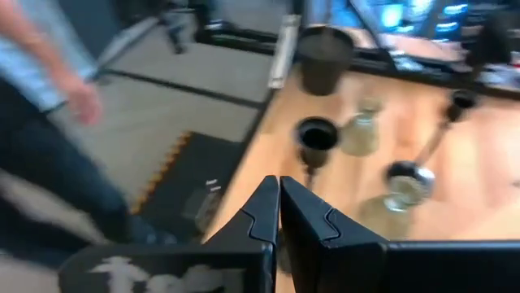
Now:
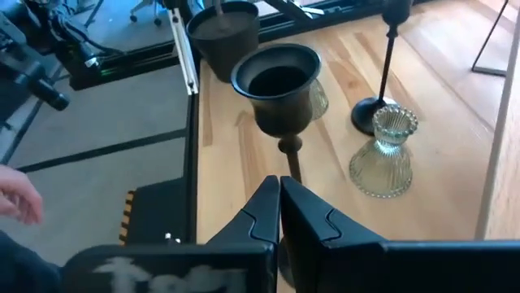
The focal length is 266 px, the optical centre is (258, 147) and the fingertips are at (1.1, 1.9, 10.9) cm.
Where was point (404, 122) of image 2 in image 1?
[415, 196]
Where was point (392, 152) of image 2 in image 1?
[397, 213]
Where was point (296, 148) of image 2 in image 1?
[315, 174]
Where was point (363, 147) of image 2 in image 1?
[378, 197]
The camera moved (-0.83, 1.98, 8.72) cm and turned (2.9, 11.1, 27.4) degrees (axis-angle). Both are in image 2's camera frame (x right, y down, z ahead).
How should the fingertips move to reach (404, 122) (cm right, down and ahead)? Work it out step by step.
In image 1: (415, 196)
Lens distortion: small
With the camera's turn undone = (415, 196) rotated by (-2.9, -11.1, -27.4) degrees = (361, 145)
Disparity in x = 361 − 404 = -43 px
Pixels from centre = 361 − 258 = 103 px
Depth = (focal length × move right − pixels from centre × move ahead) / disparity = (266 × (-0.83) − 103 × 8.72) / (-43) = (-220.78 − 898.16) / (-43) = -1118.94 / (-43) = 26.0 cm
Right of the camera = (x − centre x) × depth / focal length = (404 − 258) × 26.0 / 266 = 14.3 cm
Down from the camera = (y − centre y) × depth / focal length = (122 − 147) × 26.0 / 266 = -2.4 cm
From the fingertips = (right, down, depth) − fingertips = (14.3, -2.4, 26.0) − (1.1, 1.9, 10.9) = (13.2, -4.3, 15.1) cm
Would closing now pinch that exact spot? no
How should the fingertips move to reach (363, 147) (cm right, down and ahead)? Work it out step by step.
In image 1: (378, 197)
Lens distortion: small
With the camera's turn undone = (378, 197) rotated by (-2.9, -11.1, -27.4) degrees = (334, 161)
Disparity in x = 334 − 363 = -29 px
Pixels from centre = 334 − 258 = 76 px
Depth = (focal length × move right − pixels from centre × move ahead) / disparity = (266 × (-0.83) − 76 × 8.72) / (-29) = (-220.78 − 662.72) / (-29) = -883.5 / (-29) = 30.5 cm
Right of the camera = (x − centre x) × depth / focal length = (363 − 258) × 30.5 / 266 = 12.0 cm
Down from the camera = (y − centre y) × depth / focal length = (147 − 147) × 30.5 / 266 = 0.0 cm
From the fingertips = (right, down, depth) − fingertips = (12.0, 0.0, 30.5) − (1.1, 1.9, 10.9) = (10.9, -1.9, 19.6) cm
Would closing now pinch that exact spot? no
